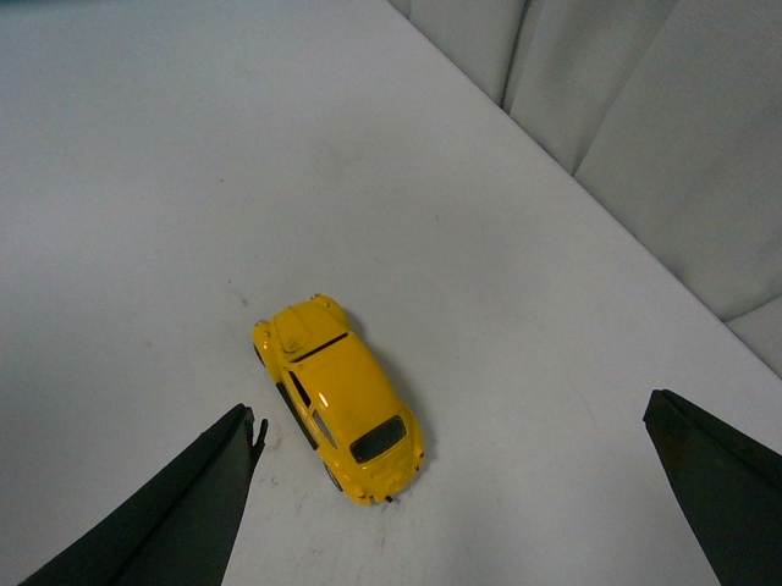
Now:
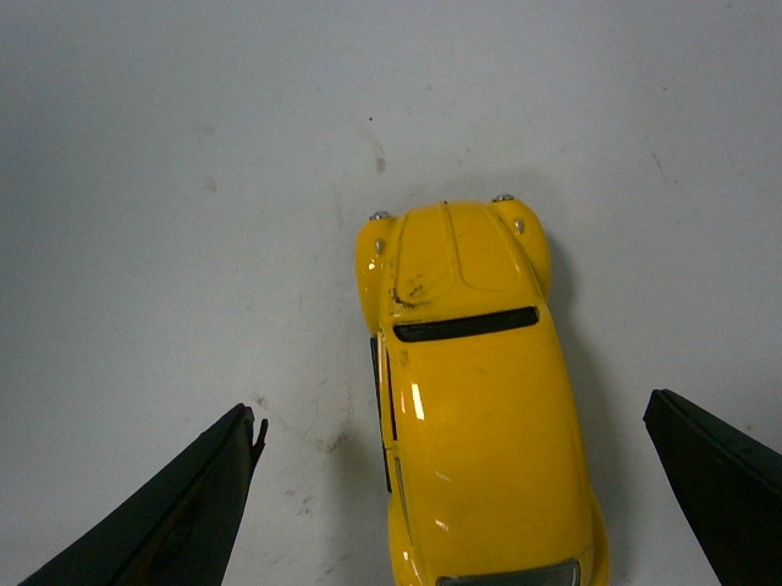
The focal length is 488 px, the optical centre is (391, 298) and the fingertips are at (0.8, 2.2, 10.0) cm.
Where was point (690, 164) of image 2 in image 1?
[393, 257]
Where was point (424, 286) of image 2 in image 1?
[296, 341]
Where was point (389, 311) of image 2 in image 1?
[284, 358]
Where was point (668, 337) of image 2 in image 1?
[413, 333]
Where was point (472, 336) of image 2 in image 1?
[324, 350]
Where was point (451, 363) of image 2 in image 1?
[320, 361]
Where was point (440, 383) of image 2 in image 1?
[319, 369]
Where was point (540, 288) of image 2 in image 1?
[346, 326]
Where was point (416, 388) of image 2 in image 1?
[310, 375]
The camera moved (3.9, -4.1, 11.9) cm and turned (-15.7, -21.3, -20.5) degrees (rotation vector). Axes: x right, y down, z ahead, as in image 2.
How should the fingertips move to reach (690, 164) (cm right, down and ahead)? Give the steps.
Match in image 1: (393, 257)
Lens distortion: too large to triangulate
Depth: about 14.2 cm
Right of the camera = (x - centre x) * depth / focal length = (690 - 391) * 14.2 / 488 = 8.7 cm
Down from the camera = (y - centre y) * depth / focal length = (164 - 298) * 14.2 / 488 = -3.9 cm
From the fingertips = (right, down, depth) - fingertips = (8.7, -3.9, 14.2) - (0.8, 2.2, 10.0) = (7.9, -6.1, 4.2) cm
Between the fingers? no
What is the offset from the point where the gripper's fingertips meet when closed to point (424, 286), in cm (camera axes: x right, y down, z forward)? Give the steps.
Match in image 1: (296, 341)
Lens distortion: small
Without the rotation = (296, 341) rotated by (15.7, 21.3, 20.5) degrees = (492, 204)
Shift in y = 204 - 286 = -82 px
Pixels from centre = 204 - 298 = -94 px
Depth = (focal length * move down - pixels from centre * move ahead) / shift = (488 * (-4.1) - (-94) * 11.9) / (-82) = (-2000.8 - (-1118.6)) / (-82) = -882.2 / (-82) = 10.8 cm
Right of the camera = (x - centre x) * depth / focal length = (424 - 391) * 10.8 / 488 = 0.7 cm
Down from the camera = (y - centre y) * depth / focal length = (286 - 298) * 10.8 / 488 = -0.3 cm
From the fingertips = (right, down, depth) - fingertips = (0.7, -0.3, 10.8) - (0.8, 2.2, 10.0) = (-0.1, -2.5, 0.8) cm
Between the fingers? no
